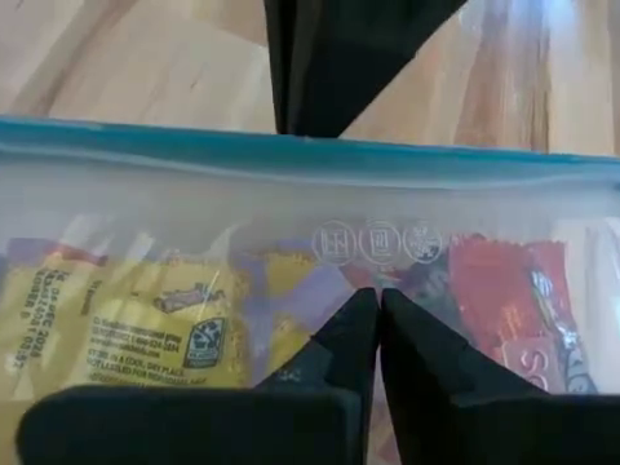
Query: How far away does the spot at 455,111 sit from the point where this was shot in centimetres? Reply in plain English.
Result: Roughly 16.1 centimeters from the viewpoint.
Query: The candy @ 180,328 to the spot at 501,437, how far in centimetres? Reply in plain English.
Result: I get 8.7 centimeters.
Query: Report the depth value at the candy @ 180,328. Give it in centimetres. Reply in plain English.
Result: 11.0 centimeters, roughly.
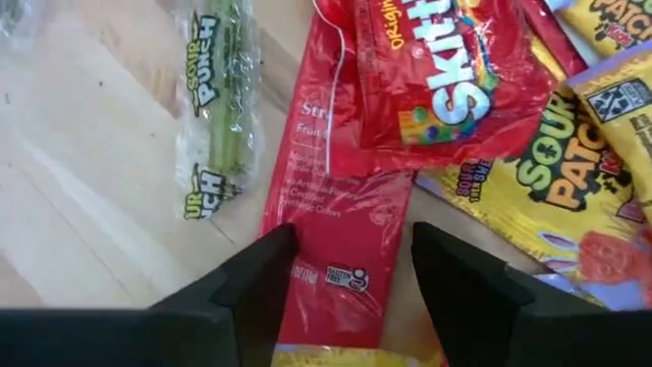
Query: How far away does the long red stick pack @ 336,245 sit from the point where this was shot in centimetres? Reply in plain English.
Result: Roughly 10.5 centimeters from the viewpoint.
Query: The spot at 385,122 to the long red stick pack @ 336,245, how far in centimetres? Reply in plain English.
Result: I get 4.2 centimeters.
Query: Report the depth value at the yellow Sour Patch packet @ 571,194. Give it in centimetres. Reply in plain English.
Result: 9.1 centimeters, roughly.
